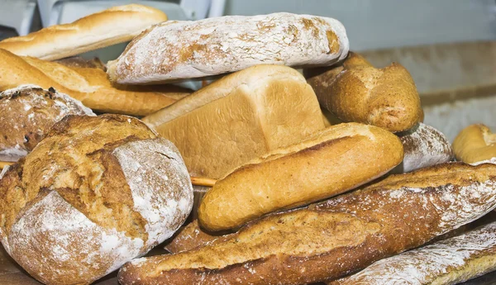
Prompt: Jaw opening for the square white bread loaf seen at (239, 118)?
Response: 10.2 cm.

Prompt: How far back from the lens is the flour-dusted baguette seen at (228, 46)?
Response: 94.7 cm.

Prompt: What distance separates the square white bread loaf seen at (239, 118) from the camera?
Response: 98.9 cm.

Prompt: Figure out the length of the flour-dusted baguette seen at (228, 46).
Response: 27.6 cm.

